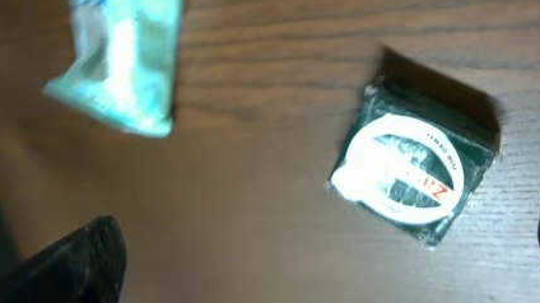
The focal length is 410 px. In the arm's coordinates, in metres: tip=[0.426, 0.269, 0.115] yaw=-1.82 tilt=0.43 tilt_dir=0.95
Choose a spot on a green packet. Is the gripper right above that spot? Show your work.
Green packet: at (418, 154)
Spot straight below the gripper: (409, 112)
Offset right in the picture ≈ 0.005 m
Offset up in the picture ≈ -0.019 m
Picture right, in the arm's axes = (cos(yaw), sin(yaw)) = (cos(-1.82), sin(-1.82)) = (-0.247, -0.969)
Picture up, in the arm's axes = (-sin(yaw), cos(yaw)) = (0.969, -0.247)
Move = offset right × picture right + offset up × picture up = 0.005 × (-0.247, -0.969) + (-0.019) × (0.969, -0.247) = (-0.020, 0.000) m
Goal = tip + move = (0.426, 0.269) + (-0.020, 0.000) = (0.406, 0.269) m
Distance to move = √((-0.020)² + 0.000²) = 0.02000 m
Lined up (within 0.02 m)? 0.02000 ≥ 0.02, so no
